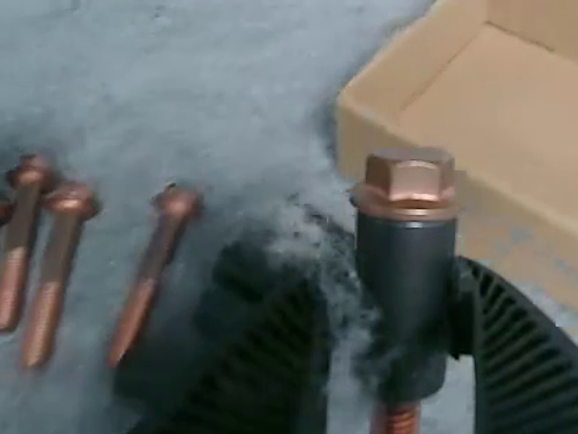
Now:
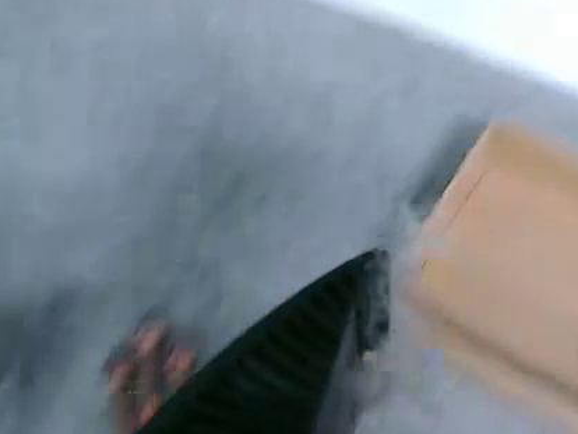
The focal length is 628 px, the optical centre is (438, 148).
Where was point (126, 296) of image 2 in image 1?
[9, 132]
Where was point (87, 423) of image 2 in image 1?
out of view
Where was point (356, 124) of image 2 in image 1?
out of view
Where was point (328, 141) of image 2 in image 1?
out of view
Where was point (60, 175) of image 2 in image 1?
out of view
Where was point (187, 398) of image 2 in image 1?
on the gripper
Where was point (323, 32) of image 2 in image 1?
out of view
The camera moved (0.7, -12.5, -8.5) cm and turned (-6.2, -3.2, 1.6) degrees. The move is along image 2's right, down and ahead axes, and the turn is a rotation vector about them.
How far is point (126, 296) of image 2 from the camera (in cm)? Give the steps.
Same point in image 1: (9, 132)
Lens distortion: small
With the camera's turn undone = (9, 132) rotated by (6.2, 3.2, -1.6) degrees = (54, 77)
Parallax in y = 77 − 296 = -219 px
Pixels from centre = 77 − 148 = -71 px
Depth = (focal length × move down − pixels from centre × move ahead) / parallax = (628 × (-12.5) − (-71) × (-8.5)) / (-219) = (-7850 − 603.5) / (-219) = -8453.5 / (-219) = 38.6 cm
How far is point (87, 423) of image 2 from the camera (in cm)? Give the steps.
Same point in image 1: out of view, so can't triangulate
Depth by eye ≈ 34.6 cm
